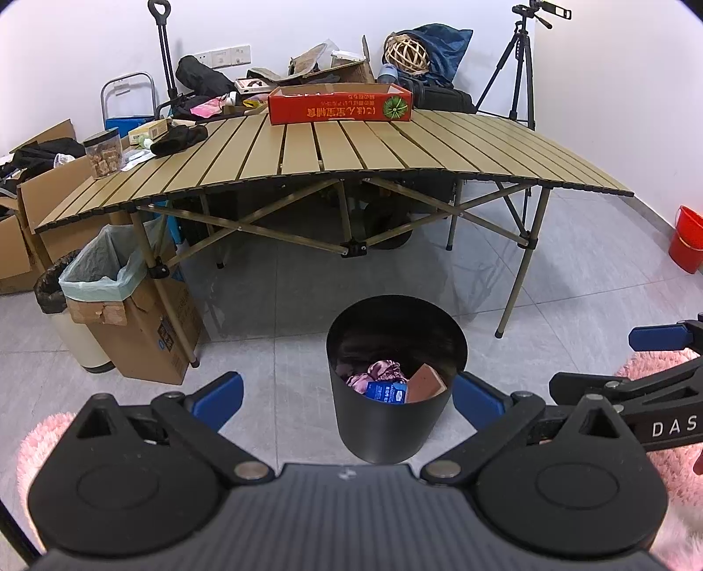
What's the camera depth reading for the spot at column 119, row 179?
(1) 49.7 centimeters (2) 92.4 centimeters
Answer: (1) 49.7 centimeters
What's the camera depth reading for the spot at column 541, row 136?
(1) 51.6 centimeters (2) 109.0 centimeters (3) 75.0 centimeters
Answer: (3) 75.0 centimeters
What's the camera depth reading for the spot at column 585, row 214?
(1) 100.8 centimeters (2) 68.3 centimeters (3) 148.9 centimeters
Answer: (3) 148.9 centimeters
What's the camera depth reading for the spot at column 413, row 113?
(1) 126.6 centimeters (2) 51.5 centimeters (3) 80.7 centimeters (4) 198.6 centimeters
Answer: (3) 80.7 centimeters
